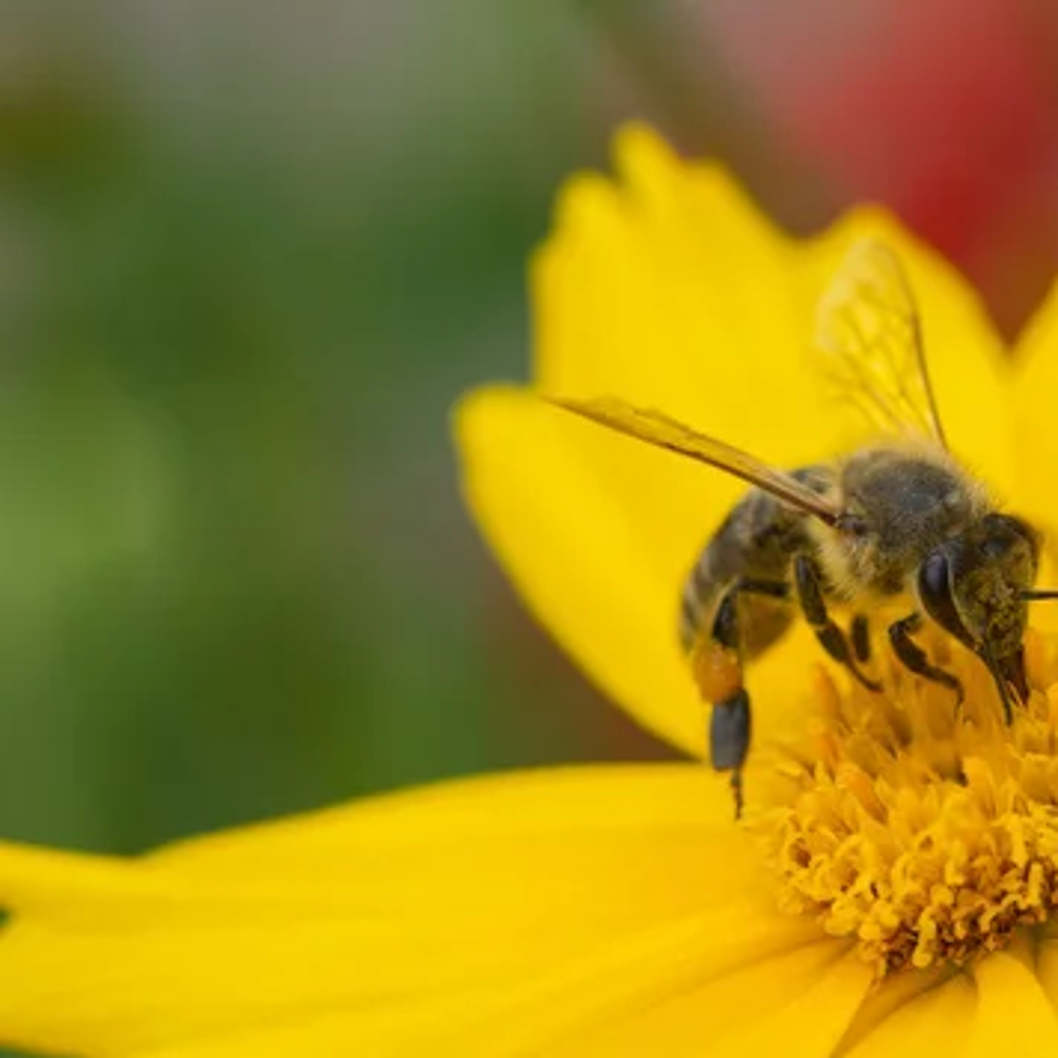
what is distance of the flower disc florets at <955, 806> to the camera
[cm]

10.0 centimetres

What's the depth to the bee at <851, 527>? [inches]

4.1 inches

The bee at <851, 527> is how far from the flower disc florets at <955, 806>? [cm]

1.0 centimetres

